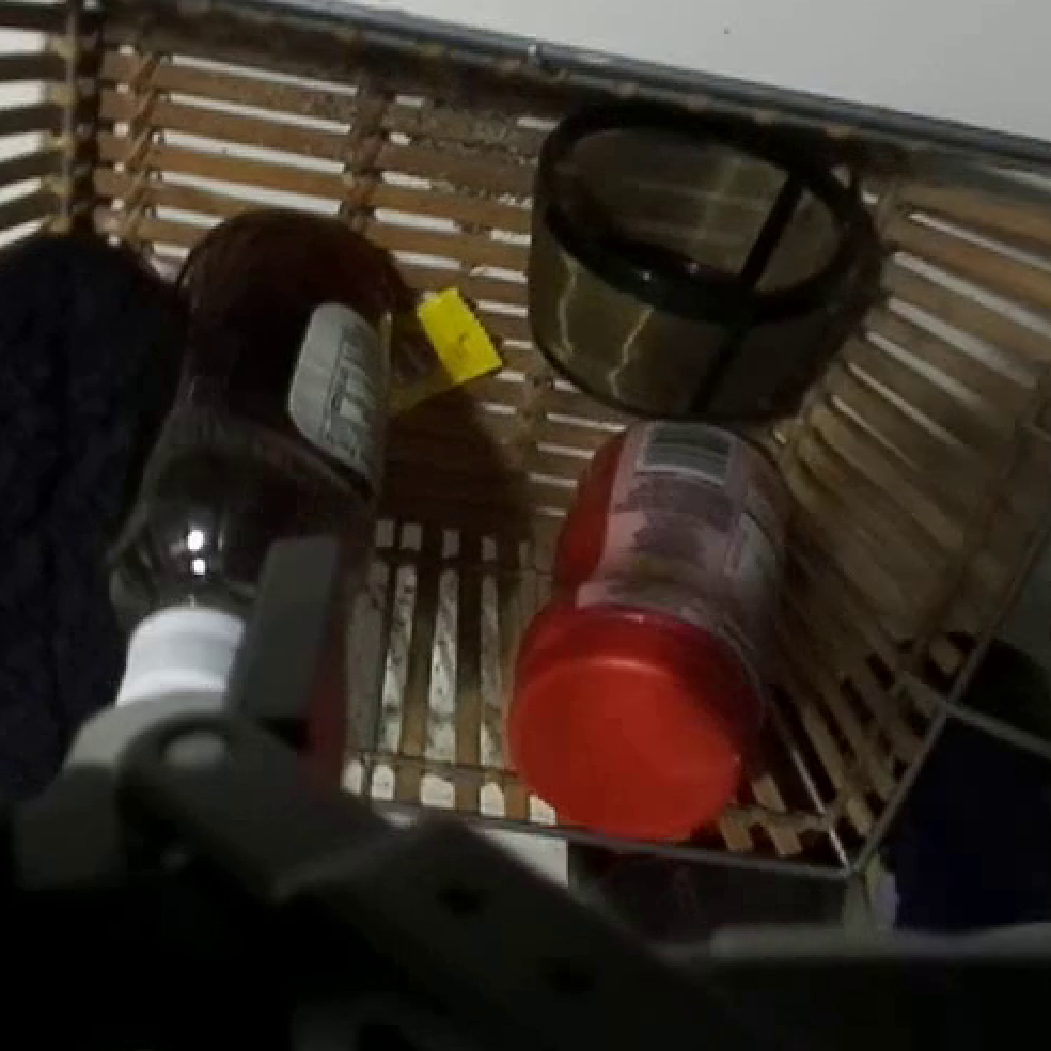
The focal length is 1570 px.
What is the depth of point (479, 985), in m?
0.084
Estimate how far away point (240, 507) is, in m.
0.350
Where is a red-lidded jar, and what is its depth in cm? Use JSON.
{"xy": [633, 716], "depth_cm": 40.7}
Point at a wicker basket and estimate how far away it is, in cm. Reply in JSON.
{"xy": [45, 86], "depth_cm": 43.3}
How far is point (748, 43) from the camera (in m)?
0.450
